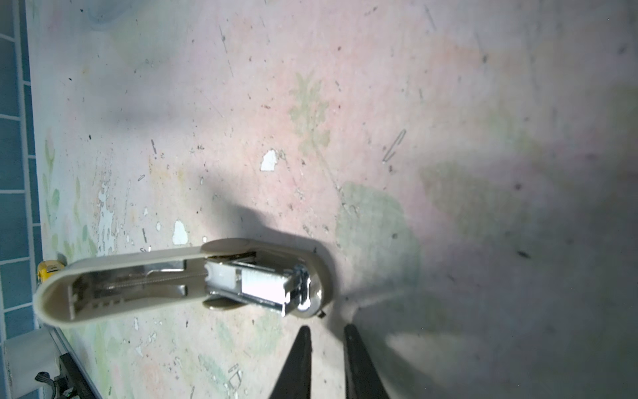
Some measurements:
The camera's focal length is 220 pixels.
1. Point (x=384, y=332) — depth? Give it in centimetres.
9.0
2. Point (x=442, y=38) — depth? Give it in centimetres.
7.4
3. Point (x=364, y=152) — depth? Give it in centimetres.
9.0
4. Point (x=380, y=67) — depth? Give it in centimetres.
8.4
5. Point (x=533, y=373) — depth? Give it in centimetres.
6.7
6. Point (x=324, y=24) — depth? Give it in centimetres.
9.5
